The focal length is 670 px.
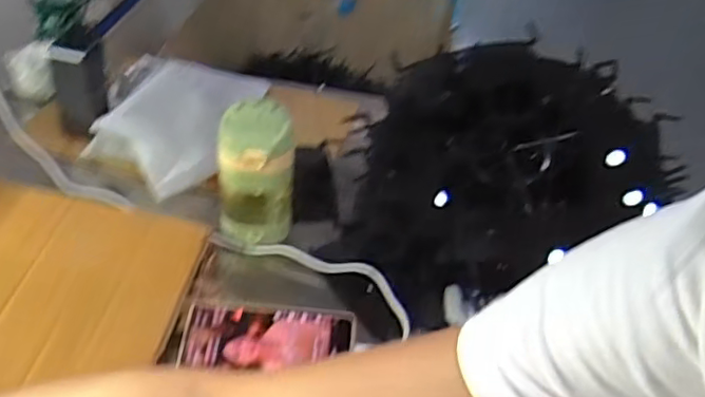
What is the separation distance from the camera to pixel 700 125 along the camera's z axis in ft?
2.53

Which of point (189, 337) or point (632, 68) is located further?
point (632, 68)

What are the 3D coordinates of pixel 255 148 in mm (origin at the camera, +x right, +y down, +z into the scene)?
(-98, -51, 679)

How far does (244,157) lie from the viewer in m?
0.67

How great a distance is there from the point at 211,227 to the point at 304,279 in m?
0.12

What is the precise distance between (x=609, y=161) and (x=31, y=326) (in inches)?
27.13

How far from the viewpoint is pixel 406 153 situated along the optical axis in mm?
798

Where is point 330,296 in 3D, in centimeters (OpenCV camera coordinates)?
(-2.3, 10.3, 70.4)

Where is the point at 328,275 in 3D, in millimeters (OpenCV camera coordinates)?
(-26, 84, 729)

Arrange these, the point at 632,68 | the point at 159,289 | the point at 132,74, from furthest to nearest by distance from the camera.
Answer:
the point at 132,74 → the point at 632,68 → the point at 159,289

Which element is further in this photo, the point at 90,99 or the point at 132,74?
the point at 132,74

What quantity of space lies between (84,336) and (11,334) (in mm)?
67

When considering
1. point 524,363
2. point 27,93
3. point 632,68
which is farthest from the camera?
point 27,93

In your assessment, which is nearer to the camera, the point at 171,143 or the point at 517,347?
the point at 517,347

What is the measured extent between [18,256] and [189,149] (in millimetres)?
231

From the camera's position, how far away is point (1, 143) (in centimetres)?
86.1

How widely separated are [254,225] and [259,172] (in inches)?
3.31

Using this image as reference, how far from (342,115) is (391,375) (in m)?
0.76

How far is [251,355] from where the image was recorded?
632 millimetres

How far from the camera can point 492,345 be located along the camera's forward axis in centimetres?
27.0

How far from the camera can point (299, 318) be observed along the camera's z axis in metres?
0.65

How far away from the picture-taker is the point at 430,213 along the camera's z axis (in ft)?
2.72

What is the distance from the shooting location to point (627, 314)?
23.8cm
